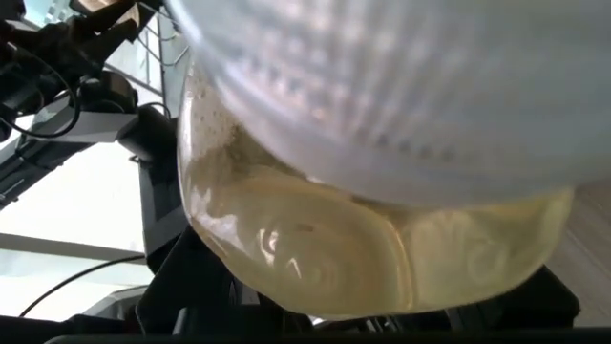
Calculate the distance from the spot at pixel [148, 92] to the spot at pixel [27, 149]. I need it in centimetres.

253.6 centimeters

From the viewpoint of this shot, is the spot at pixel [54, 141] under 30 centimeters away?

no

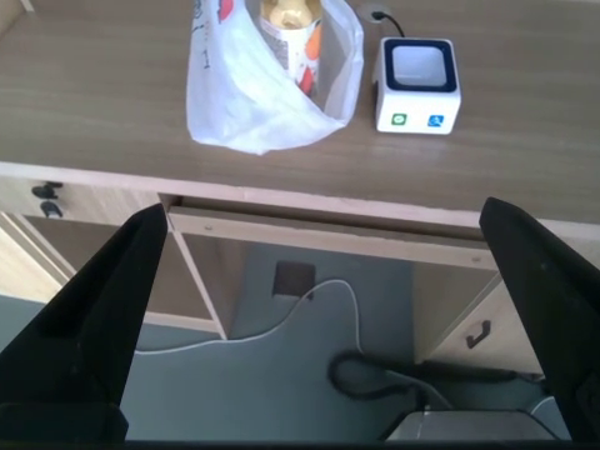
Calculate the distance from the spot at pixel [138, 71] to the spot at pixel [319, 124]. I need it in centimetres.

32.4 centimeters

From the viewpoint of this shot, is the spot at pixel [138, 71] under 50 centimeters away?

no

